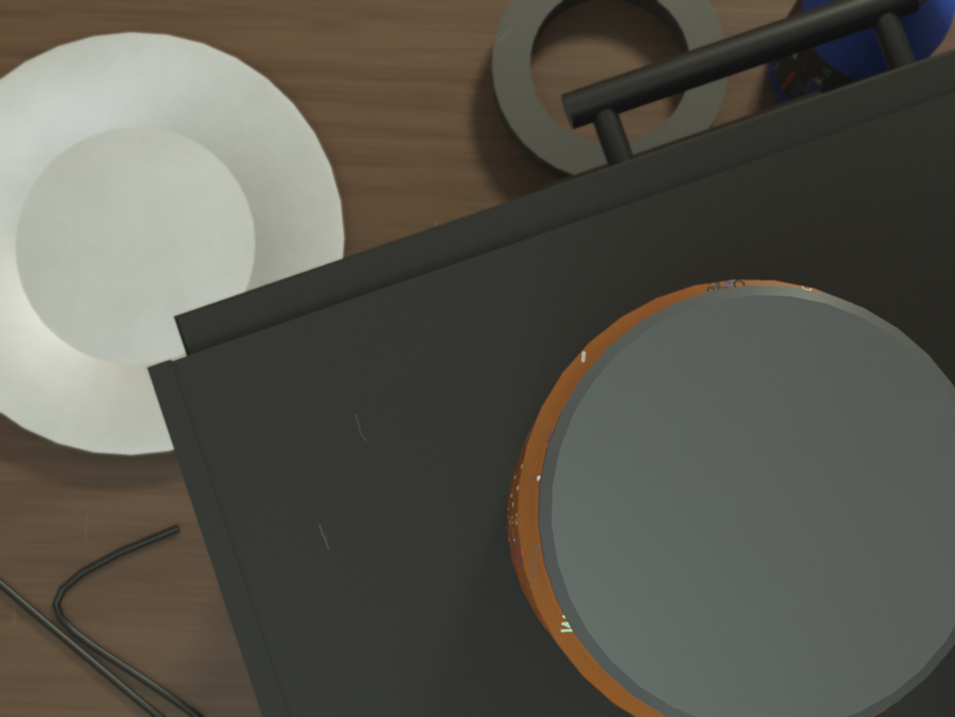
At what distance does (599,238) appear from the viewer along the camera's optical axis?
479 mm

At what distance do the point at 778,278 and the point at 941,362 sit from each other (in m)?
0.045

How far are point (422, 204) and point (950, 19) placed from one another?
26.2 centimetres

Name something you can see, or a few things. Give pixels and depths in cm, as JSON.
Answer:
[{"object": "plate", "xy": [140, 221], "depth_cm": 92.0}]

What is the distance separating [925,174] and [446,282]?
4.85 inches

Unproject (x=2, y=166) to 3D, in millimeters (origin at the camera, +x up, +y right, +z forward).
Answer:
(92, -227, 916)

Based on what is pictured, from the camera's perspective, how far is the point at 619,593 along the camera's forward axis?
1.073 feet

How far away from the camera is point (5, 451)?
91.4cm

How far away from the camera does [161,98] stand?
0.920 metres

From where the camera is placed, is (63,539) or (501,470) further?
(63,539)

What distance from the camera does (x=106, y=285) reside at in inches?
36.10

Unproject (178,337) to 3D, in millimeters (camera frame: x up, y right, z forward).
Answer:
(10, -143, 915)

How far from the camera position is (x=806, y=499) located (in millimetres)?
329

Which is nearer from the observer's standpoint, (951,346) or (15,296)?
(951,346)

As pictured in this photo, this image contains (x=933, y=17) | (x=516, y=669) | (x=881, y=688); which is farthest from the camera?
(x=933, y=17)

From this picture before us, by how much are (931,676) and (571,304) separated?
127 mm

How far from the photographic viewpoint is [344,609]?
47.1cm

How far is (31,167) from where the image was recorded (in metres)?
0.920
